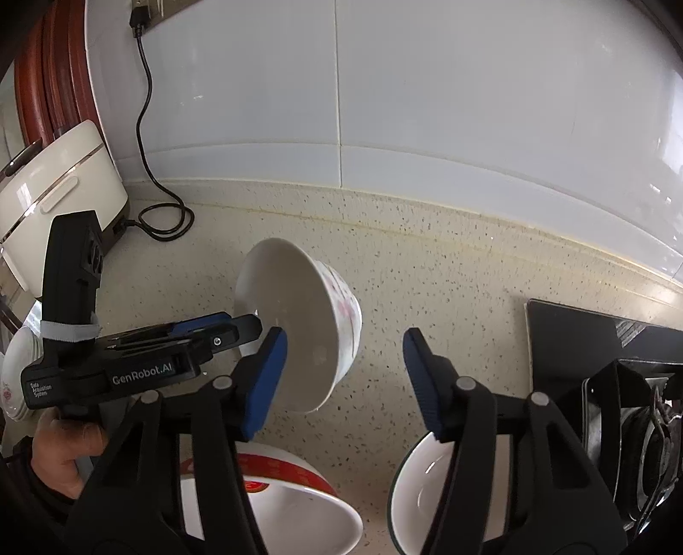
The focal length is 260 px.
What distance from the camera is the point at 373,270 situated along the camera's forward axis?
26.0cm

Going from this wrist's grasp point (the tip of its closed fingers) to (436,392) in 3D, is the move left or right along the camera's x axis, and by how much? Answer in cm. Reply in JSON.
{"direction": "right", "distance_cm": 2.8}

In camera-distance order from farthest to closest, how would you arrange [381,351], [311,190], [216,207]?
[216,207], [311,190], [381,351]

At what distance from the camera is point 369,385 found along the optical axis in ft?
0.60

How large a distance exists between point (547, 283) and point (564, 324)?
0.187 feet

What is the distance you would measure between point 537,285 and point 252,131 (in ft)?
1.21

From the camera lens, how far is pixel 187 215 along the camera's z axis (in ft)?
1.14

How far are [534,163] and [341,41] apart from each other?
216mm

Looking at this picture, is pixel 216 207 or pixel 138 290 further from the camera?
pixel 216 207

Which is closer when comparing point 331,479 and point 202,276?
point 331,479

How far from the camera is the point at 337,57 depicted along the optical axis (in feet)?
0.62

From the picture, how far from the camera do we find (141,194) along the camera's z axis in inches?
15.92

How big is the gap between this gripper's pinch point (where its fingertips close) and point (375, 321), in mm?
94

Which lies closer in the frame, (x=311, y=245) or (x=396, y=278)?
(x=396, y=278)

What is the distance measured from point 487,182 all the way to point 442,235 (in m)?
0.08

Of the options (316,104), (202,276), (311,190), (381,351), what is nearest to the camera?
(381,351)

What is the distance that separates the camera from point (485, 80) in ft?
0.53

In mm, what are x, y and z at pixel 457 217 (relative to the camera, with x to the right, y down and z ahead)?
(121, -55, 264)

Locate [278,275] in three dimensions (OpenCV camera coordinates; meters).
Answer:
(-0.043, 0.004, 0.166)

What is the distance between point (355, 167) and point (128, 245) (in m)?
0.36

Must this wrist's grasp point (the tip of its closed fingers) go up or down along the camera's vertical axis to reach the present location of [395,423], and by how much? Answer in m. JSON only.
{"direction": "down", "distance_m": 0.071}

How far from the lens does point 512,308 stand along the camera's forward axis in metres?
0.22

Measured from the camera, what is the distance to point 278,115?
248mm

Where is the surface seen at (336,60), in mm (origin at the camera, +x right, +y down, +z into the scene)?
(-8, -195, 190)

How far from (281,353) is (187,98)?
0.35 metres

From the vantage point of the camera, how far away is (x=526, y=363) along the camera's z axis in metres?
0.18

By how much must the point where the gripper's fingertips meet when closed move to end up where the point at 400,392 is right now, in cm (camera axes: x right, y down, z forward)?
(3.9, 5.4, 4.6)
